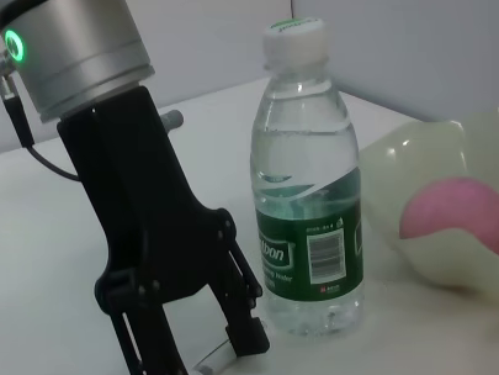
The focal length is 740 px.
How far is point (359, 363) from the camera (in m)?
0.42
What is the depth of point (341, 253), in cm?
42.0
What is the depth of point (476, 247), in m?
0.41
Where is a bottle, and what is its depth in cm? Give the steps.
Position in the image: (303, 143)
Edge pixels: (298, 18), (312, 334)
Apparent size = √((312 - 298)² + (334 - 18)²) = 316 px
True size ≈ 18.0 cm
Distance from the camera = focal length × true size / apparent size = 740 × 18.0 / 316 = 42.2 cm
